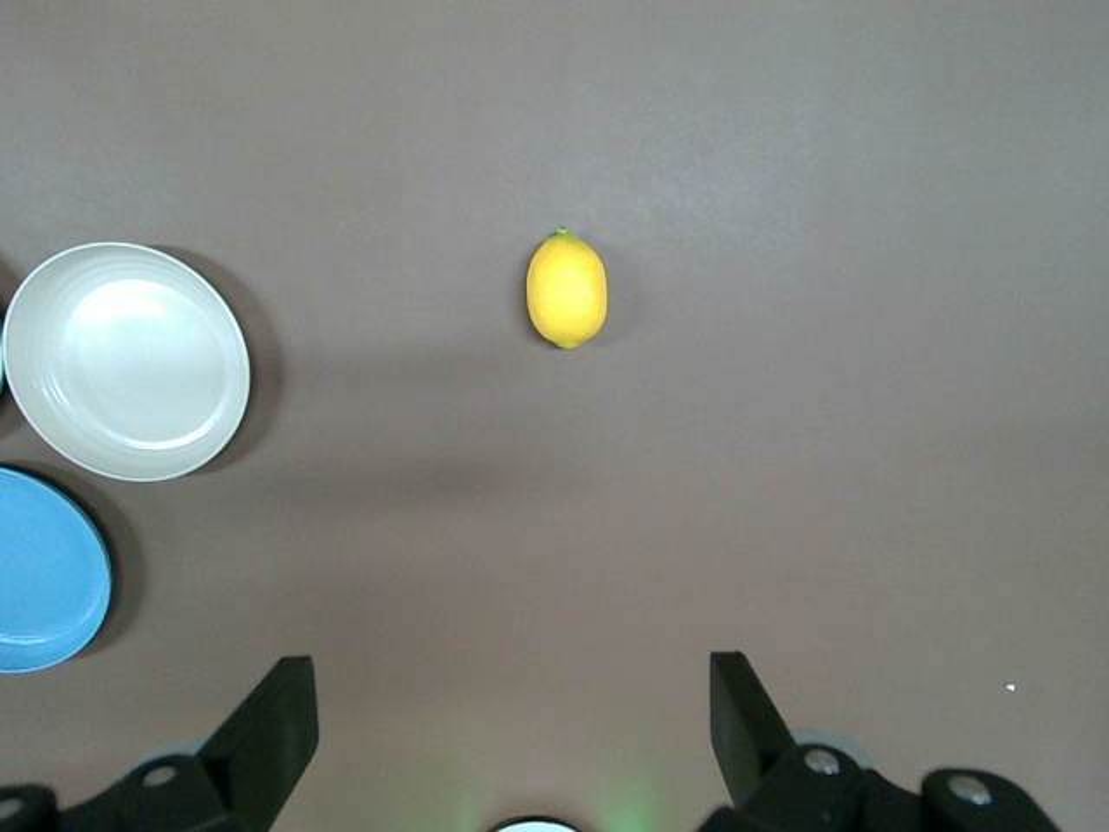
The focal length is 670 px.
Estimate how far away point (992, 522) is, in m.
0.611
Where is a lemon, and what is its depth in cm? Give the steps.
Location: (567, 290)
Endpoints: (566, 229), (566, 347)
Apparent size = 347 - 229 = 118 px
Real size ≈ 9.0 cm
Depth = focal length × real size / apparent size = 670 × 9.0 / 118 = 51.1 cm
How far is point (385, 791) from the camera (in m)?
0.668
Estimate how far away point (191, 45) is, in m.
0.510
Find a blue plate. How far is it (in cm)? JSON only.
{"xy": [56, 571], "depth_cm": 59.9}
